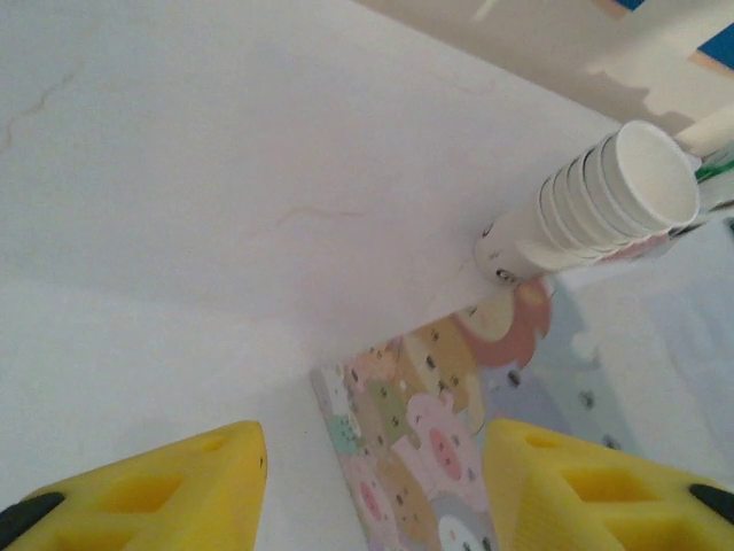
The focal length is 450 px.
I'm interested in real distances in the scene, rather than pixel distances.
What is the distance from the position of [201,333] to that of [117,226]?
104mm

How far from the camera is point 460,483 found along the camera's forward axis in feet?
0.72

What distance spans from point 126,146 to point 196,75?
0.10 meters

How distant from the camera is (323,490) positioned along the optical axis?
347 millimetres

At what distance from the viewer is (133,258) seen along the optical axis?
1.119ft

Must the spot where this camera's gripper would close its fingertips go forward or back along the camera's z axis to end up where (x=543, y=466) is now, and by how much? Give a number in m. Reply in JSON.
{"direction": "back", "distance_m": 0.024}

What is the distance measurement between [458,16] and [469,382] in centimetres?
53.3

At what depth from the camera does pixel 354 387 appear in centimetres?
29.7

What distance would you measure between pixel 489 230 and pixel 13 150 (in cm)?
41.5

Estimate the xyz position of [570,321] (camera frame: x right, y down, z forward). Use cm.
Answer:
(6.5, 1.5, 14.3)

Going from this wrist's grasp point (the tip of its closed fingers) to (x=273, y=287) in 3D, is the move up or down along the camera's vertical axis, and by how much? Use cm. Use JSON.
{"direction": "up", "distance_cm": 2.4}

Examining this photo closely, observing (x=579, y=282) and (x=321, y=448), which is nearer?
(x=579, y=282)

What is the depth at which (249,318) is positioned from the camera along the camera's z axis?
0.36m

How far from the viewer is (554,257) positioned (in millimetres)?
404

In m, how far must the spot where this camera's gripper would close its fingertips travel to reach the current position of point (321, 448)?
0.28

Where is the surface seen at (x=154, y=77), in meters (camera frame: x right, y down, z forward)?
(-0.188, -0.174, 0.394)

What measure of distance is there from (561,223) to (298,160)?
24.3 cm

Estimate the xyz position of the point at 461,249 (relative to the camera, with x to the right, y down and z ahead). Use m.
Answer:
(0.100, -0.027, 0.481)

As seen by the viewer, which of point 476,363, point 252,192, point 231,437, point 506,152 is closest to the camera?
point 231,437

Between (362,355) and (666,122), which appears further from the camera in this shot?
(666,122)

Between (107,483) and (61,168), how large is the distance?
353mm

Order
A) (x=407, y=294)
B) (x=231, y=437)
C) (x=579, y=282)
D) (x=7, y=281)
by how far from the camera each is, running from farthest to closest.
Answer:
(x=407, y=294) → (x=7, y=281) → (x=579, y=282) → (x=231, y=437)

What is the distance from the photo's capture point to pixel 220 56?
16.92 inches

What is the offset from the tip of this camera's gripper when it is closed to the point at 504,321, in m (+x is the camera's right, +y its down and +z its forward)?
(0.049, -0.017, 0.073)

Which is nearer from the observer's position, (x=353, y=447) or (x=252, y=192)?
(x=353, y=447)

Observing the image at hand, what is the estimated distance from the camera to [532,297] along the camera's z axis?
15.3cm

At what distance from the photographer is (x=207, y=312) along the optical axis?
35.2 cm
